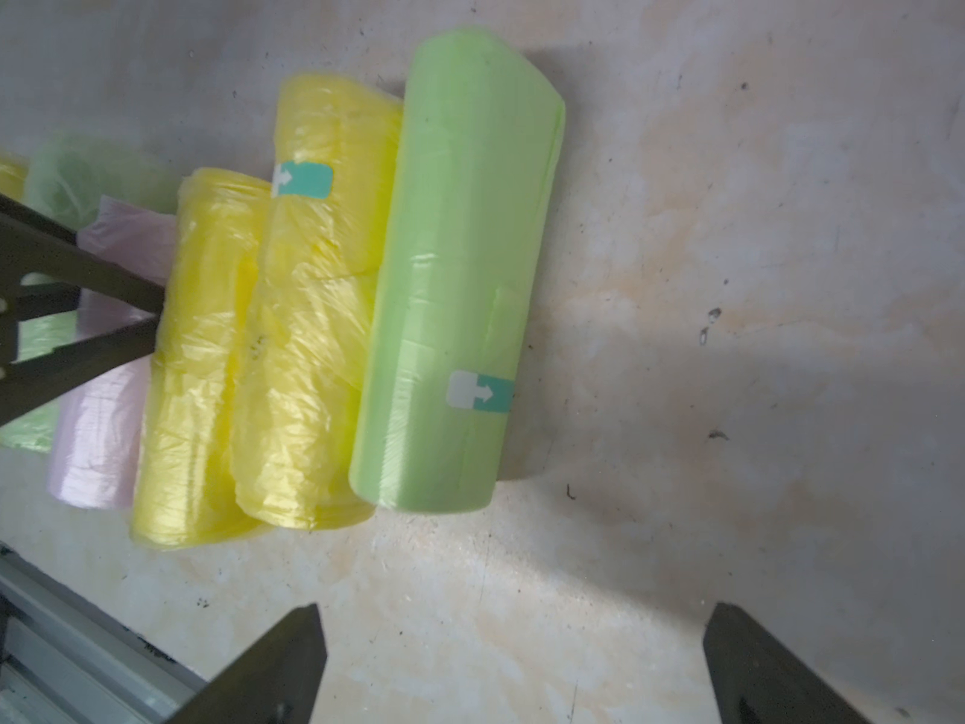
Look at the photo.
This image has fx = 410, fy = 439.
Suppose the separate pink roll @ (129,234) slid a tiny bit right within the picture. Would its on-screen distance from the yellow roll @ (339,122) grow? no
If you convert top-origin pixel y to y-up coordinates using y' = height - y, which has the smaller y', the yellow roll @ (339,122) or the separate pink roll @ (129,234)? the separate pink roll
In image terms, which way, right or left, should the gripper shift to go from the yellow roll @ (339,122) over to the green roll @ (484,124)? right
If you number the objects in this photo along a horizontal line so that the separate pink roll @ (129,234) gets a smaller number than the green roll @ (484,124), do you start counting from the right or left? left
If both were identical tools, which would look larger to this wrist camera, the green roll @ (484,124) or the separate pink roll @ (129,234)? the green roll
